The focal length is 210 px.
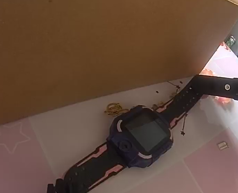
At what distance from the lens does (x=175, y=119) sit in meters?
0.189

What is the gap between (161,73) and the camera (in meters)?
0.204

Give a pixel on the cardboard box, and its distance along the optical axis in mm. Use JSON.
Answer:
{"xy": [31, 46], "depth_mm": 100}

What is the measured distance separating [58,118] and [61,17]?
80mm

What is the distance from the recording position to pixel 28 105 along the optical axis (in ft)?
0.442

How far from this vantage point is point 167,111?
189 mm

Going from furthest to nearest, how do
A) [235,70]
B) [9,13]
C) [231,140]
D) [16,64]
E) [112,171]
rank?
[235,70] > [231,140] > [112,171] > [16,64] > [9,13]

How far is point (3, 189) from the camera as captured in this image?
0.105m

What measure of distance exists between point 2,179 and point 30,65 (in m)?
0.072

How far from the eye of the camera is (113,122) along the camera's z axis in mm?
154

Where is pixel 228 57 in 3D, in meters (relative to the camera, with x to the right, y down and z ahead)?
(0.212, -0.082, 0.367)

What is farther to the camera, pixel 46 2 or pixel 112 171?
pixel 112 171

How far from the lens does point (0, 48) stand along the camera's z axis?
90 millimetres

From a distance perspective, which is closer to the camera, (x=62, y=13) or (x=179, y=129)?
(x=62, y=13)

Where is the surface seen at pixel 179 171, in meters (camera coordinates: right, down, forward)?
(0.051, 0.056, 0.159)

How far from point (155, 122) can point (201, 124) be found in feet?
0.234

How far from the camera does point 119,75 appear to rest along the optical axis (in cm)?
16.8

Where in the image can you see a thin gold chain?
[114, 108]

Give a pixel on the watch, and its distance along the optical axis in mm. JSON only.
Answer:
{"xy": [142, 137], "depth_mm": 150}

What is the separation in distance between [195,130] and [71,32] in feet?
0.482
